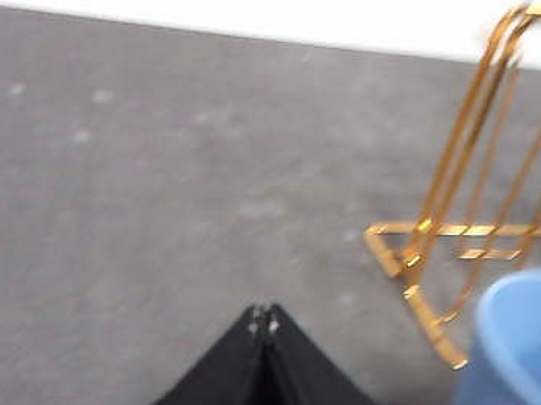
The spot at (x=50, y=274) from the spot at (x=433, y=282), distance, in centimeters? about 22.6cm
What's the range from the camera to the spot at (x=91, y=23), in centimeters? about 69.4cm
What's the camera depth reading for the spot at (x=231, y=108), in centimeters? about 59.3cm
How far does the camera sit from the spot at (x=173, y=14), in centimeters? about 73.8cm
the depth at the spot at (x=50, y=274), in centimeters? about 36.9cm
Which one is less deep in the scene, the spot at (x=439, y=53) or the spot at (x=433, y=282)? the spot at (x=433, y=282)
